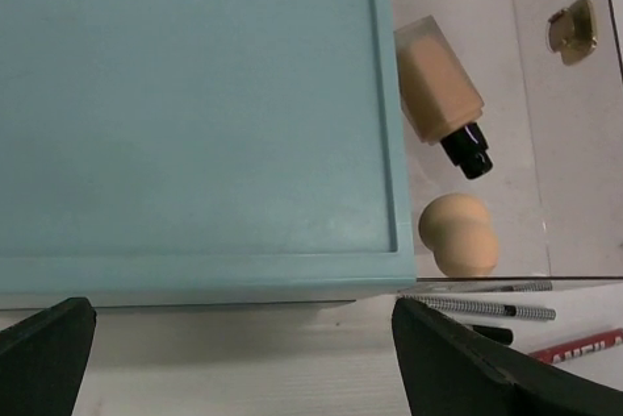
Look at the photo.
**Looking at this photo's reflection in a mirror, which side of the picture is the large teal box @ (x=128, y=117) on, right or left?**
right

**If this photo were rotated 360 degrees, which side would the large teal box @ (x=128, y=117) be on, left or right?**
left

